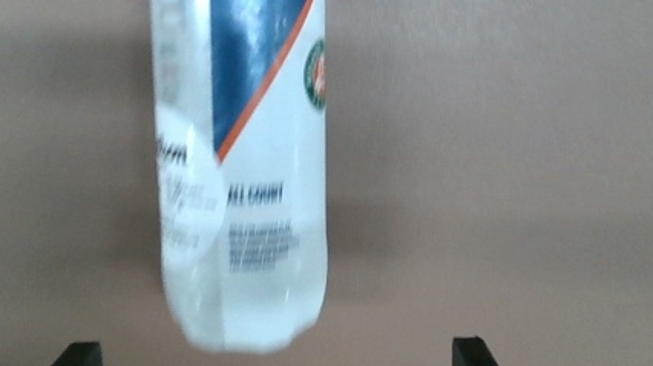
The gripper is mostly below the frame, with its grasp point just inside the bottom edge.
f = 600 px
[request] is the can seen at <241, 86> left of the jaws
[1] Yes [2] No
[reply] [1]
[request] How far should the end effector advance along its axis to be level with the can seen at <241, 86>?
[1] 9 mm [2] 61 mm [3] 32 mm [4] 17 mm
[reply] [2]
